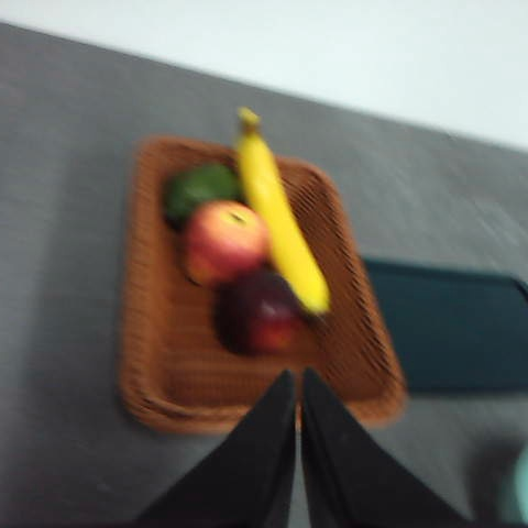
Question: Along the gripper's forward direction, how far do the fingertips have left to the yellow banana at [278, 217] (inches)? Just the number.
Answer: 13.2

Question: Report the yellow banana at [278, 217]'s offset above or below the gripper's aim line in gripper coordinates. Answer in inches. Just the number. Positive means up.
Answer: -1.9

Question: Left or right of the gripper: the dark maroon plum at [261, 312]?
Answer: left

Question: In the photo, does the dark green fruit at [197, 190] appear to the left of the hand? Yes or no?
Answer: yes

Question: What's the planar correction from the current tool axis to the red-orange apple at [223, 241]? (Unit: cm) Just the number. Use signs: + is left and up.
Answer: (5.9, -4.7)

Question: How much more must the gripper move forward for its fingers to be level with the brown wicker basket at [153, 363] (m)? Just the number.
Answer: 0.181

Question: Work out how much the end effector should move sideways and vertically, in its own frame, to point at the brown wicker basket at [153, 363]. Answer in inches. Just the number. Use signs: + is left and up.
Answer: (3.8, -4.2)

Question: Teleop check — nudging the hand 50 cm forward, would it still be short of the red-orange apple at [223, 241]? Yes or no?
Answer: no

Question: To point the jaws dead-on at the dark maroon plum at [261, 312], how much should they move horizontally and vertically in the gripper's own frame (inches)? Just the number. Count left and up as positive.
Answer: (1.1, -3.4)

